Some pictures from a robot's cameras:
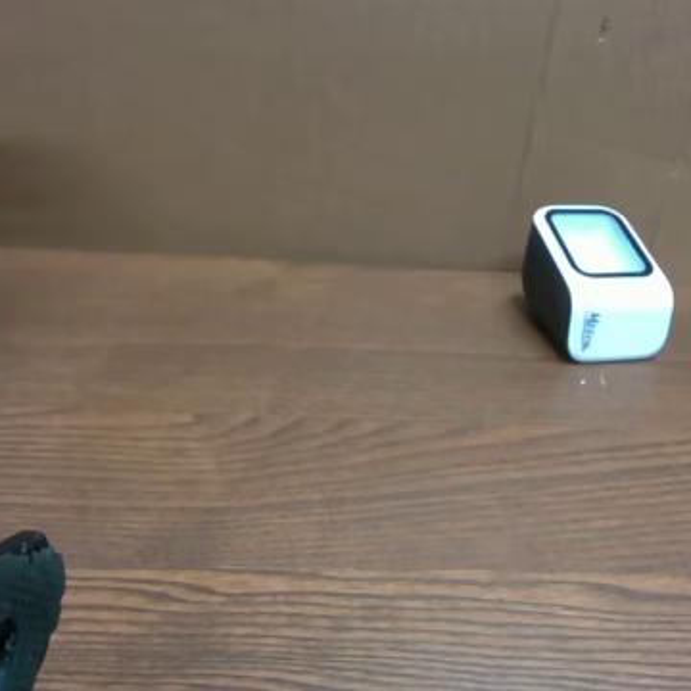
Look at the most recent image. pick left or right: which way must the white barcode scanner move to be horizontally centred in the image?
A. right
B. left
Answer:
B. left
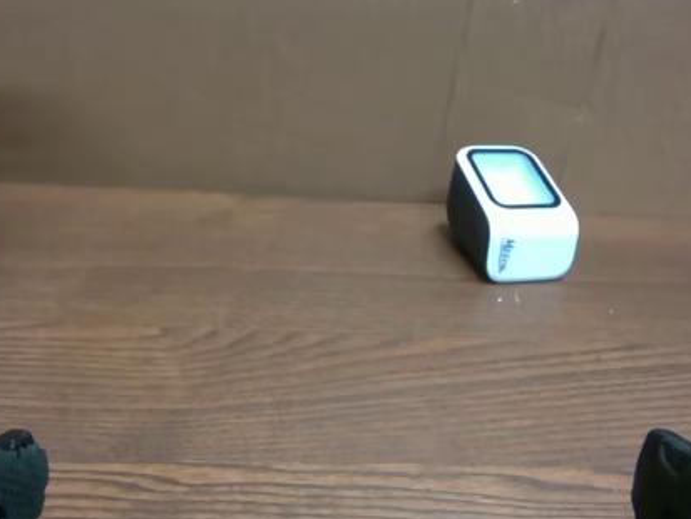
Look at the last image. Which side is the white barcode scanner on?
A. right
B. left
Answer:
A. right
